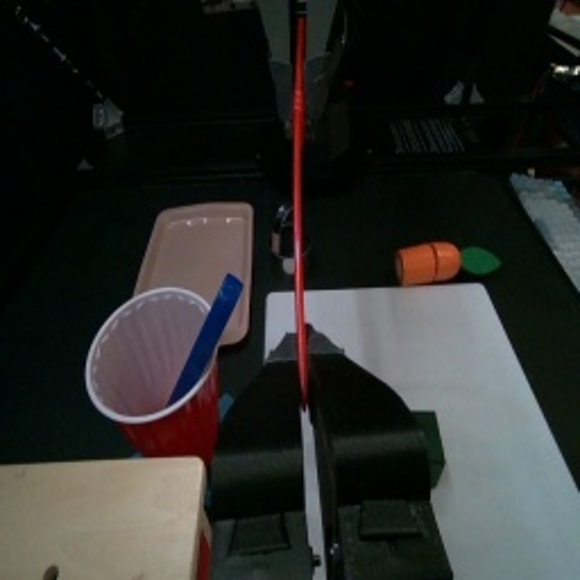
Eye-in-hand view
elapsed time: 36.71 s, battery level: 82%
What's the straight distance from the point at (395, 239) over to the orange toy at pixel (427, 261)? -> 0.076 m
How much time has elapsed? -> 36.71 s
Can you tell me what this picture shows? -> A black gripper and another gripper across from it meet a long thin red object above a dark table with a red cup, a pinkish tray, a white board, an orange toy with a green leaf and a wooden block or box.
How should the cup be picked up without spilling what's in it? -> Grip it gently by the sides, keeping it upright
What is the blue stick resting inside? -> A red cup with a white interior
Depth of the point at (223, 245) from the viewer? -> 0.454 m
